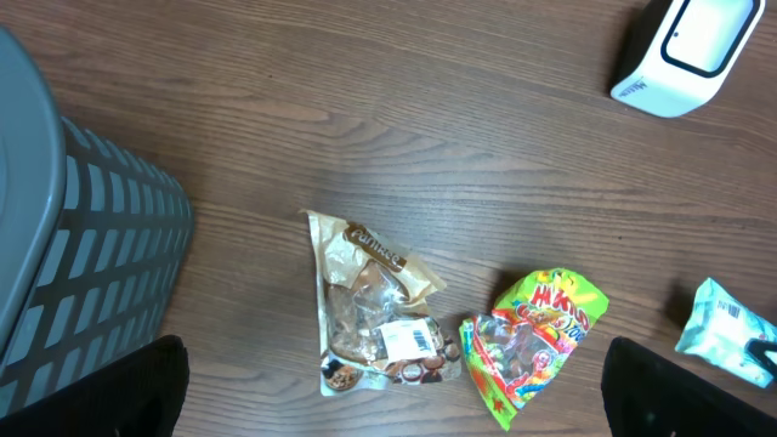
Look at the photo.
Q: Splitting the photo down the middle, which half would be safe to throw away if the packet at (519,341) is needed, right or left?
A: Left
Q: If this image were displayed normally, would the packet at (519,341) show up on the left or right half?
A: Right
Q: Which side, left or right, should the arm veer to deliberately nudge the grey slatted bin at (98,223)?
A: Left
